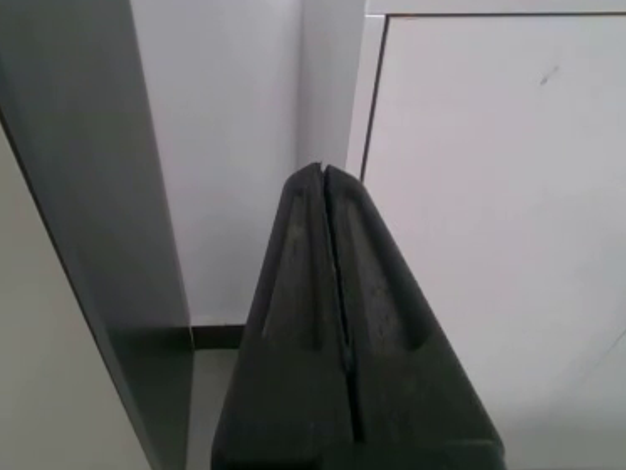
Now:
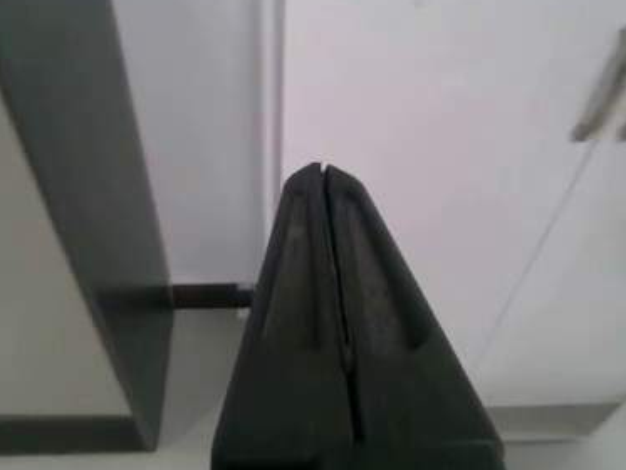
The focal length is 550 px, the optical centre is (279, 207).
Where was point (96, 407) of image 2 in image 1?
[117, 469]
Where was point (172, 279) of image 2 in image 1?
[192, 319]
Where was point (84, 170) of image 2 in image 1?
[114, 237]
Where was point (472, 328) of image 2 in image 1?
[540, 398]
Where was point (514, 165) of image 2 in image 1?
[623, 247]
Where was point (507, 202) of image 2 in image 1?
[607, 283]
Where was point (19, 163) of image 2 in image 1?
[47, 251]
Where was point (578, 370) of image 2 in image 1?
out of view
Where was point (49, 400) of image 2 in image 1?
[69, 469]
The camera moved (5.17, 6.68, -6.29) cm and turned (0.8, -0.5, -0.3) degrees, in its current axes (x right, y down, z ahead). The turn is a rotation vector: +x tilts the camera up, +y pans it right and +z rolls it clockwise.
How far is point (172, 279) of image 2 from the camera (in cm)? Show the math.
In image 1: (192, 319)
Lens distortion: small
Corrected for the turn = (192, 319) rotated by (-0.8, 0.5, 0.3) degrees = (196, 326)
Parallax in y = 326 - 279 = 47 px
Pixels from centre = 326 - 207 = 119 px
Depth = (focal length * move down - pixels from centre * move ahead) / parallax = (550 * 6.68 - 119 * (-6.29)) / 47 = (3674 - (-748.51)) / 47 = 4422.51 / 47 = 94.1 cm
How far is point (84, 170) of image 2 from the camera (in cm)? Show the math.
In image 1: (114, 237)
Lens distortion: small
Corrected for the turn = (114, 237) rotated by (-0.8, 0.5, 0.3) degrees = (119, 244)
Parallax in y = 244 - 170 = 74 px
Pixels from centre = 244 - 207 = 37 px
Depth = (focal length * move down - pixels from centre * move ahead) / parallax = (550 * 6.68 - 37 * (-6.29)) / 74 = (3674 - (-232.73)) / 74 = 3906.73 / 74 = 52.8 cm
